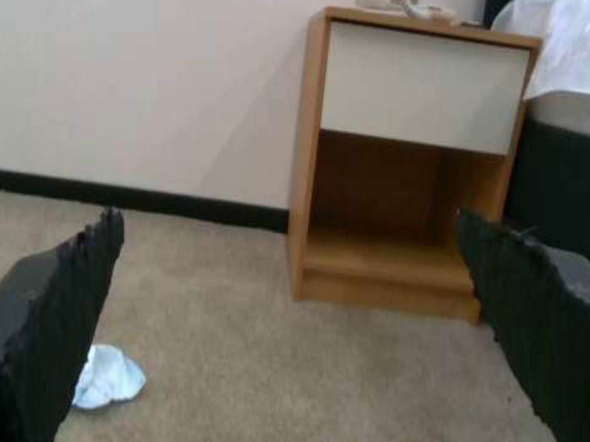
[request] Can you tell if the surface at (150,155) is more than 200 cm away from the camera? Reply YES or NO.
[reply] NO.
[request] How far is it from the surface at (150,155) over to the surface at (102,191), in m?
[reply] 0.160
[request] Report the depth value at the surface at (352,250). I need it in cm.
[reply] 93.6
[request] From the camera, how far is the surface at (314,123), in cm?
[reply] 77.2
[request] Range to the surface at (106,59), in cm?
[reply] 101.7
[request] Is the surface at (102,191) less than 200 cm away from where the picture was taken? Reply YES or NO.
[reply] YES.
